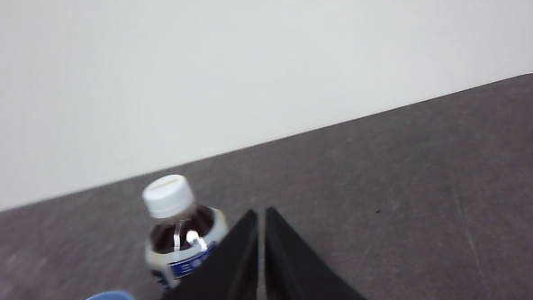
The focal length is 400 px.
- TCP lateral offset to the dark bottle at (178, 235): left by 5.4 centimetres
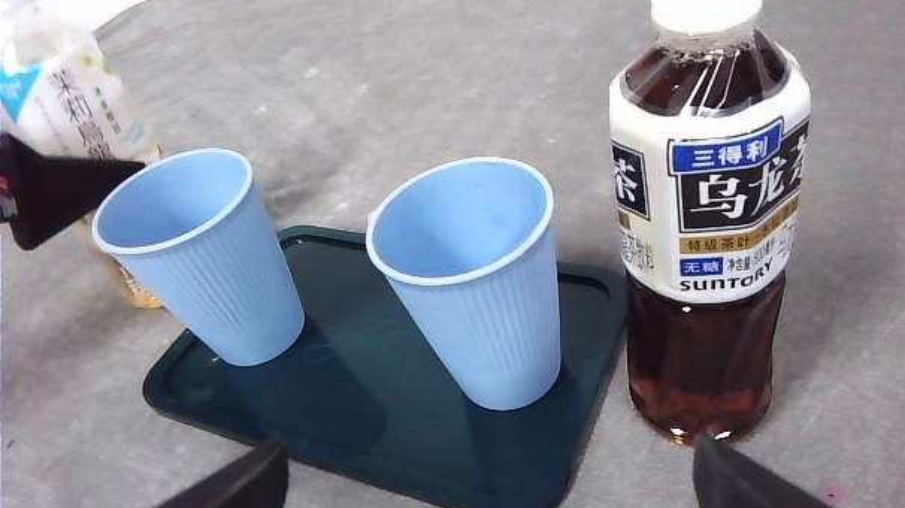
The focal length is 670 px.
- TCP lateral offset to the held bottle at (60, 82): left by 22.2 centimetres
